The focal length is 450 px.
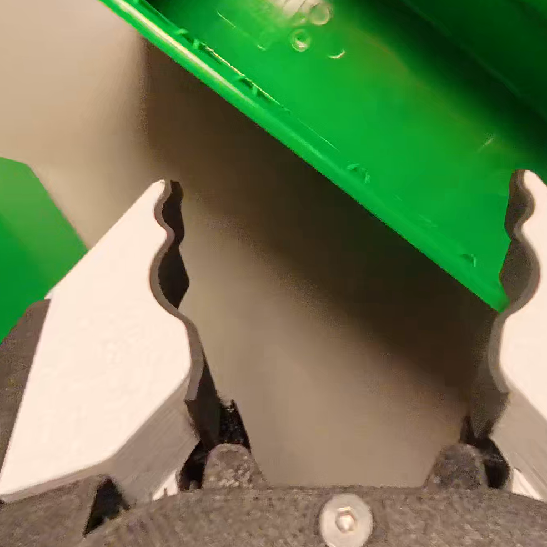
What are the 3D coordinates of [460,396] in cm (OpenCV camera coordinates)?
(9.9, 6.3, 22.8)

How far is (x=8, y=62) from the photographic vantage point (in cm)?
23.0

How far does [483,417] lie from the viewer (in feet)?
0.235

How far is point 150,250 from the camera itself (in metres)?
0.104

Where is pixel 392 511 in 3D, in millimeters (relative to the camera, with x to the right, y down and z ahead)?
(14, 27, 53)

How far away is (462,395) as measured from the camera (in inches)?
8.97

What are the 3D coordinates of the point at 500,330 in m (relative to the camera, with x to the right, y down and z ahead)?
(0.040, 0.010, 0.075)

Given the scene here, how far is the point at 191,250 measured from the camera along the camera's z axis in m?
0.235

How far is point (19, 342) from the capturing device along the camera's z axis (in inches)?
3.44

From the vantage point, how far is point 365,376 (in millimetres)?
234

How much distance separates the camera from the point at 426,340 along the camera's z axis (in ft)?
0.739

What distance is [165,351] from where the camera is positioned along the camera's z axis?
0.081m
